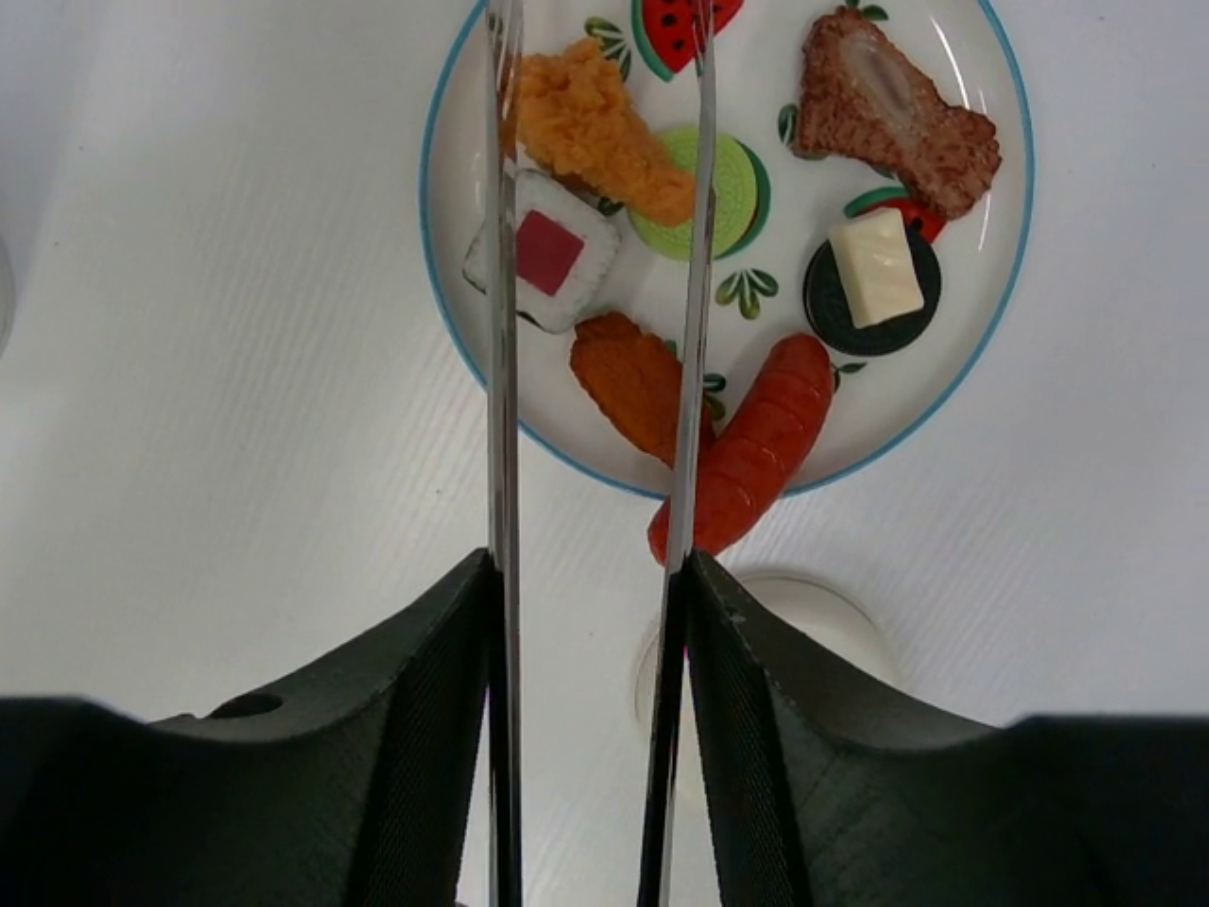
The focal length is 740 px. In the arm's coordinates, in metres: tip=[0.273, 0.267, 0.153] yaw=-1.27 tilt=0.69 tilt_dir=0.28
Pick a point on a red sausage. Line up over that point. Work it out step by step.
Red sausage: at (769, 435)
Where the gripper would land: (586, 456)
Gap right in the picture ≈ 0.061 m
Gap up in the picture ≈ 0.010 m
Picture right, in the arm's axes = (cos(yaw), sin(yaw)) = (cos(-1.27), sin(-1.27)) = (0.296, -0.955)
Picture up, in the arm's axes = (-sin(yaw), cos(yaw)) = (0.955, 0.296)
Move = gap right · picture right + gap up · picture up = 0.061 · (0.296, -0.955) + 0.010 · (0.955, 0.296) = (0.028, -0.055) m
Target = tip + move = (0.273, 0.267) + (0.028, -0.055) = (0.301, 0.212) m
Distance to move = √(0.028² + (-0.055)²) = 0.062 m
Lined up before moving (within 0.02 m)? 0.062 ≥ 0.02, so no
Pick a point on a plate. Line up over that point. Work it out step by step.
Plate: at (888, 395)
Where the gripper would land: (586, 456)
Gap right in the picture ≈ 0.112 m
Gap up in the picture ≈ 0.022 m
Picture right, in the arm's axes = (cos(yaw), sin(yaw)) = (cos(-1.27), sin(-1.27)) = (0.296, -0.955)
Picture up, in the arm's axes = (-sin(yaw), cos(yaw)) = (0.955, 0.296)
Move = gap right · picture right + gap up · picture up = 0.112 · (0.296, -0.955) + 0.022 · (0.955, 0.296) = (0.054, -0.100) m
Target = tip + move = (0.273, 0.267) + (0.054, -0.100) = (0.327, 0.167) m
Distance to move = √(0.054² + (-0.100)²) = 0.114 m
Lined up before moving (within 0.02 m)? 0.114 ≥ 0.02, so no
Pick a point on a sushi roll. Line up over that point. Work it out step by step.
Sushi roll: at (569, 244)
Where the gripper would land: (586, 456)
Gap right in the picture ≈ -0.005 m
Gap up in the picture ≈ 0.072 m
Picture right, in the arm's axes = (cos(yaw), sin(yaw)) = (cos(-1.27), sin(-1.27)) = (0.296, -0.955)
Picture up, in the arm's axes = (-sin(yaw), cos(yaw)) = (0.955, 0.296)
Move = gap right · picture right + gap up · picture up = -0.005 · (0.296, -0.955) + 0.072 · (0.955, 0.296) = (0.067, 0.026) m
Target = tip + move = (0.273, 0.267) + (0.067, 0.026) = (0.340, 0.293) m
Distance to move = √(0.067² + 0.026²) = 0.072 m
Lined up before moving (within 0.02 m)? 0.072 ≥ 0.02, so no
